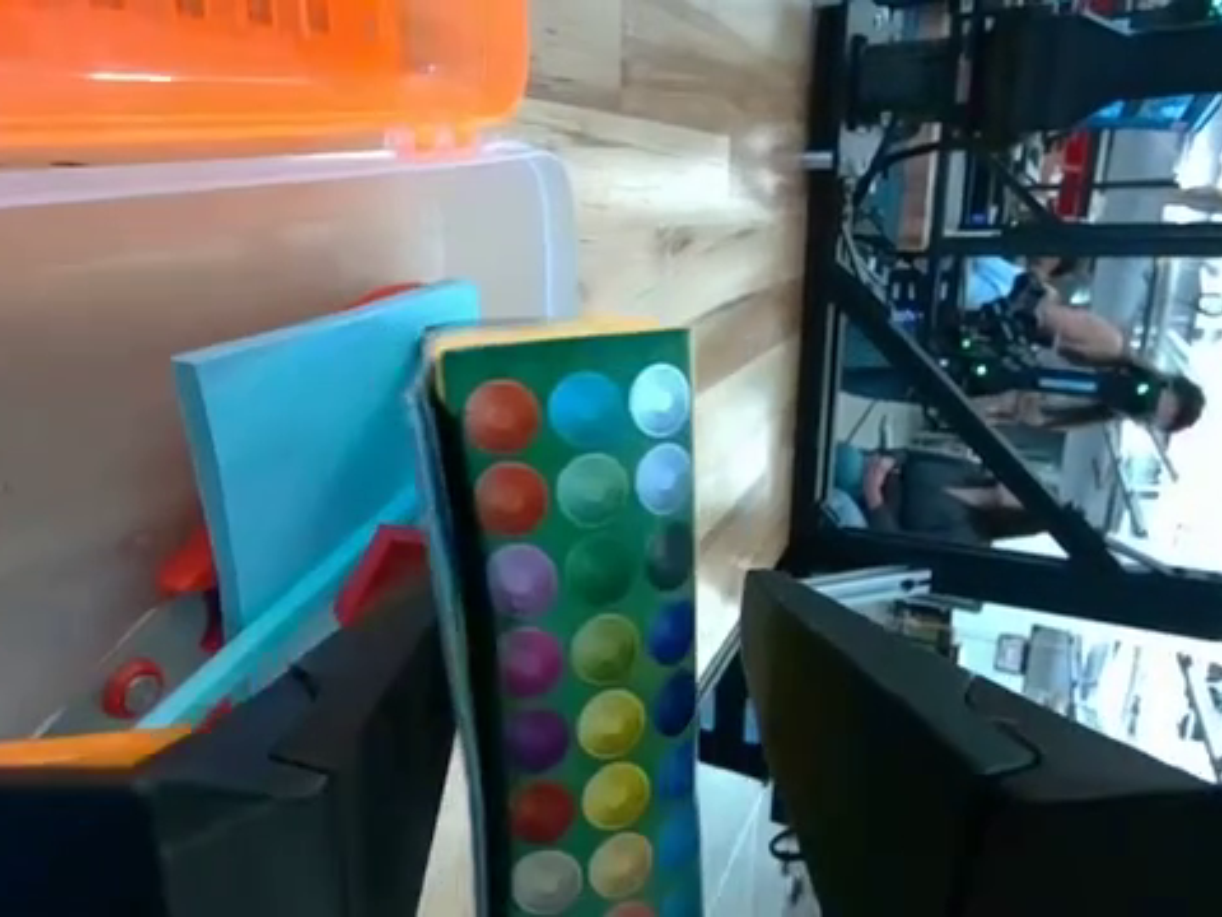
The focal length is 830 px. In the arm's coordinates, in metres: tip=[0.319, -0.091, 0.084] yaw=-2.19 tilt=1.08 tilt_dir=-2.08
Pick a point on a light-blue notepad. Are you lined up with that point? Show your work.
Light-blue notepad: pixel (309, 459)
Spot straight below the gripper: (214, 523)
Gap right in the picture: about 0.021 m
Gap up in the picture: about 0.007 m
Picture right, in the arm's axes = (cos(yaw), sin(yaw)) = (cos(-2.19), sin(-2.19)) = (-0.580, -0.814)
Picture up, in the arm's axes = (-sin(yaw), cos(yaw)) = (0.814, -0.580)
Move = gap right * picture right + gap up * picture up = 0.021 * (-0.580, -0.814) + 0.007 * (0.814, -0.580) = (-0.006, -0.021) m
Goal = tip + move = (0.319, -0.091) + (-0.006, -0.021) = (0.313, -0.112) m
Length of the move = sqrt((-0.006)^2 + (-0.021)^2) = 0.022 m
Lined up (within 0.02 m)? 0.022 >= 0.02, so no
